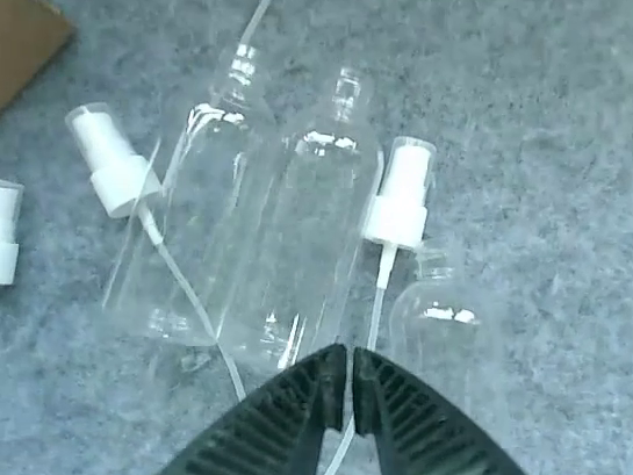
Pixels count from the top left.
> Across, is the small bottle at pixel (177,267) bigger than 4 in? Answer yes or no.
no
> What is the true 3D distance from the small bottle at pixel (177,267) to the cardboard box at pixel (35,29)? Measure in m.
It's about 0.105 m.
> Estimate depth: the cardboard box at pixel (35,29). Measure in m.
0.201 m or so.
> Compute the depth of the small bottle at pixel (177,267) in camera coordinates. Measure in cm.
It's 22.1 cm away.
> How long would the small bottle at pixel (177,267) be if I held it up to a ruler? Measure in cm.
close to 12.8 cm
